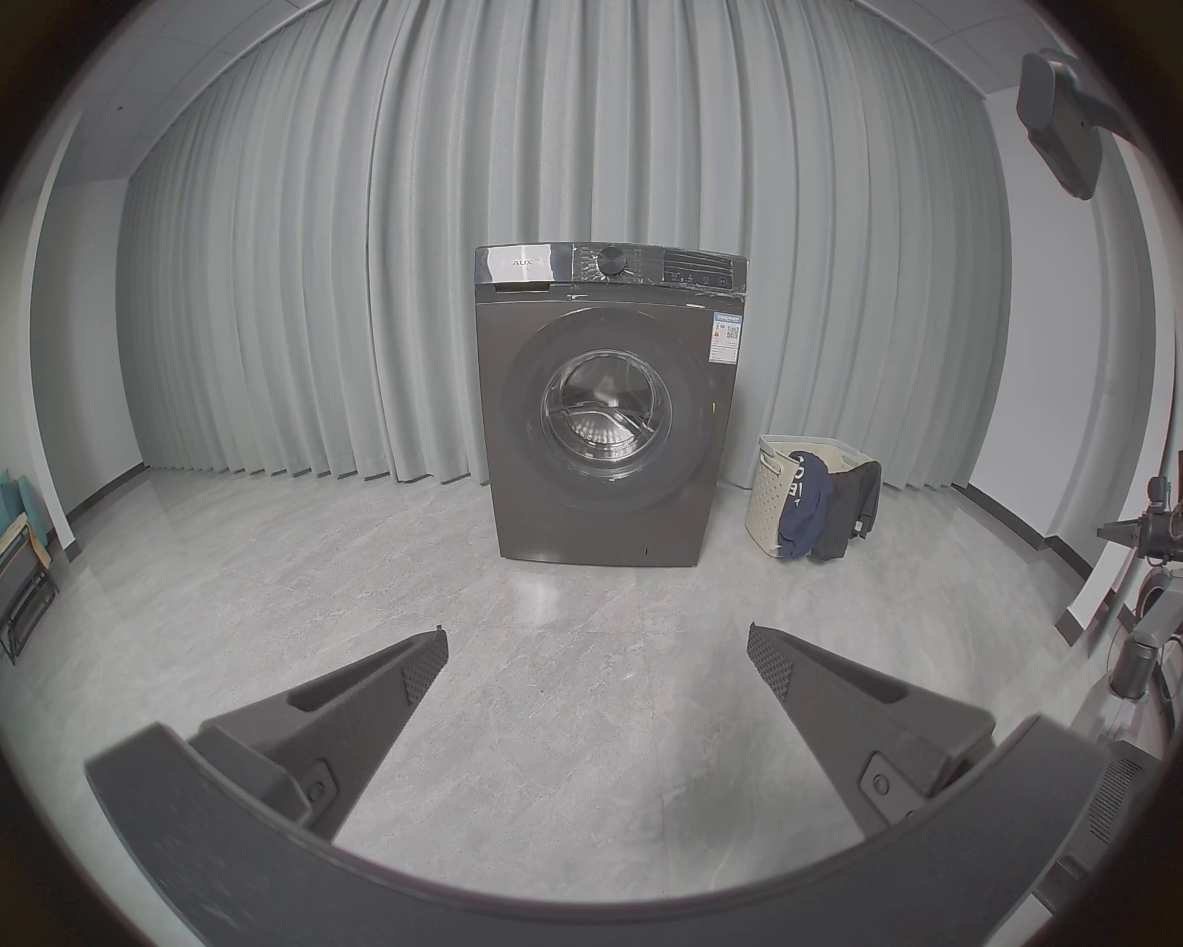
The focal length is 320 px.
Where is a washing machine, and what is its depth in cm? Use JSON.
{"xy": [605, 350], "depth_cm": 67.1}
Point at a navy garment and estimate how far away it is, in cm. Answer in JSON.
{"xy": [803, 518], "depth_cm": 78.7}
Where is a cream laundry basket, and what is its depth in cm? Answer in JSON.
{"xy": [774, 471], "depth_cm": 92.4}
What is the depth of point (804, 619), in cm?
72.7
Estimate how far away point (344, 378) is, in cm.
115.1
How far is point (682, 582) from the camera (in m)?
0.89
